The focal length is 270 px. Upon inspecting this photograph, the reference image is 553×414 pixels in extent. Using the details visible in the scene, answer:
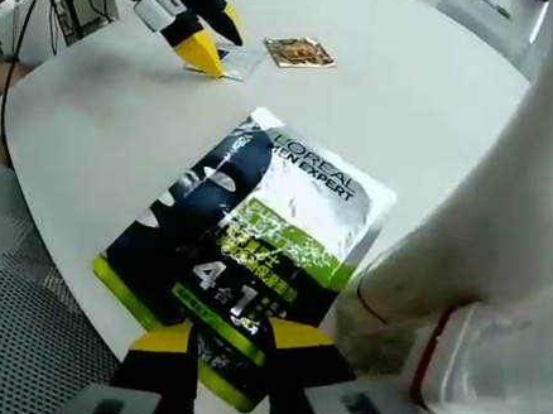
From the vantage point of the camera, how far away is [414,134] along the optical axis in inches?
8.21

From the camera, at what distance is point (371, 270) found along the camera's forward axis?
10.3 centimetres

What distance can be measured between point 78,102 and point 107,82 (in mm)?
36

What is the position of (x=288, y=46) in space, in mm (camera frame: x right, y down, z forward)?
(19, -176, 255)

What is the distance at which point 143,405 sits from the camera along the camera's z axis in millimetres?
49

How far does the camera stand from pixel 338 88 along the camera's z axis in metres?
0.223

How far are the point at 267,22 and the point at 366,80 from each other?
0.158 m

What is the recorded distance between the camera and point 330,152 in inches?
7.15

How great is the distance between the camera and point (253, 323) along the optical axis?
0.394 ft

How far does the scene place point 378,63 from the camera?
0.264m

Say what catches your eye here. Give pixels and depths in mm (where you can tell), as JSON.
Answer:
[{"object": "white bottle", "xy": [539, 195]}, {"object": "clear sachet", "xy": [239, 56]}, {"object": "gold sachet", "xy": [298, 52], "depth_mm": 250}, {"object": "desk", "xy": [426, 94], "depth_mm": 250}, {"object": "pouch", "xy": [255, 232], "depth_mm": 143}]

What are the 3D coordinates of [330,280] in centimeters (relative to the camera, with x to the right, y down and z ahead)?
(2.9, 3.9, 13.6)

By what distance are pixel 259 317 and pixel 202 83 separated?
0.621 ft

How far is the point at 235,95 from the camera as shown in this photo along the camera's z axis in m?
0.201

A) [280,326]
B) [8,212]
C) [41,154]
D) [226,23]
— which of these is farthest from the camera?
[226,23]

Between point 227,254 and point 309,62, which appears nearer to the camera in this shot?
point 227,254

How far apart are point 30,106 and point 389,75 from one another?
401mm

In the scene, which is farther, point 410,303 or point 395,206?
point 395,206
